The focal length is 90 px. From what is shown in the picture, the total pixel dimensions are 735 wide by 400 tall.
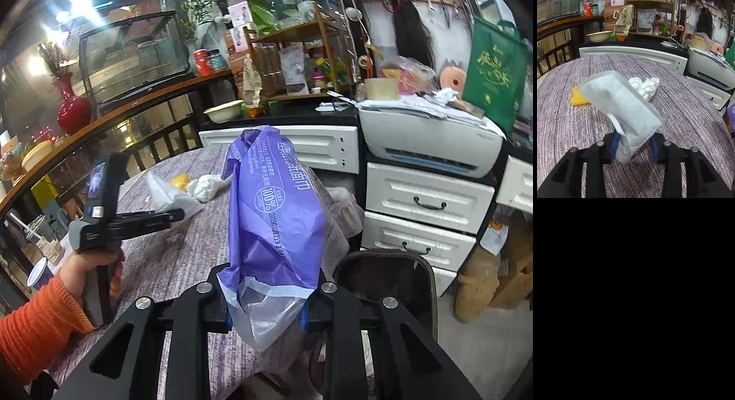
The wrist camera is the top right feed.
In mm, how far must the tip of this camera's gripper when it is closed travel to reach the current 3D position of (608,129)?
45

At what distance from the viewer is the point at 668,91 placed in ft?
0.717

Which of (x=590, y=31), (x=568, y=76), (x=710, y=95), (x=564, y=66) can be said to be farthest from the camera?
(x=590, y=31)

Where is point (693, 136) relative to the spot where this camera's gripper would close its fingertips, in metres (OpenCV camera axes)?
(0.105, 0.027, 0.005)

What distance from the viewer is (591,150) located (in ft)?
0.206

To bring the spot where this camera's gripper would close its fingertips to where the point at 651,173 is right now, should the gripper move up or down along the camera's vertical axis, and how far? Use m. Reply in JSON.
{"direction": "down", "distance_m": 0.060}

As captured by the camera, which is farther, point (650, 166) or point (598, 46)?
point (598, 46)

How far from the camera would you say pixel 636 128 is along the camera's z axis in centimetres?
8.8

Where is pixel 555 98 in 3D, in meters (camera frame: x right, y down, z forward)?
(-0.217, -0.004, 0.183)

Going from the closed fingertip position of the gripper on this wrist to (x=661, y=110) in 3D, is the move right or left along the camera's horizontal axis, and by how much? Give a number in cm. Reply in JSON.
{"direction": "right", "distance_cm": 5.2}

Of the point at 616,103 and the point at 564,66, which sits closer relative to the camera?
the point at 616,103

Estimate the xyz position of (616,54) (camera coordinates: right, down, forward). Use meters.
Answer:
(-0.088, -0.204, 0.391)

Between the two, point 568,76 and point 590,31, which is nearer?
point 568,76

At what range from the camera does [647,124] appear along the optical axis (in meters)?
0.089

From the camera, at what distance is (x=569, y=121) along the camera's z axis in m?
0.142

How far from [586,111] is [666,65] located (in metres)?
0.484

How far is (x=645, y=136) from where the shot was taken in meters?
0.088

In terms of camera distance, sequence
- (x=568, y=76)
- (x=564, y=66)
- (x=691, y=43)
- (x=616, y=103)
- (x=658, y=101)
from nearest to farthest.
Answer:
(x=616, y=103), (x=658, y=101), (x=568, y=76), (x=564, y=66), (x=691, y=43)

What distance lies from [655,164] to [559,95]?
27.2 centimetres

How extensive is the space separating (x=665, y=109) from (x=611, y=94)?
0.409 ft

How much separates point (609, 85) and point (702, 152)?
177 mm

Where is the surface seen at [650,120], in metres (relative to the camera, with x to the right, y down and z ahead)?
(0.014, 0.020, 0.089)

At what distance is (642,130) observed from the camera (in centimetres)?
8.8

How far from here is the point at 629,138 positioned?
0.090 m

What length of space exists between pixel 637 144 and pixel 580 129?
108mm

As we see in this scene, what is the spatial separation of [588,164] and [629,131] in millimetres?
53

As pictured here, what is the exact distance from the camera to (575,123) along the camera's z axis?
141 millimetres
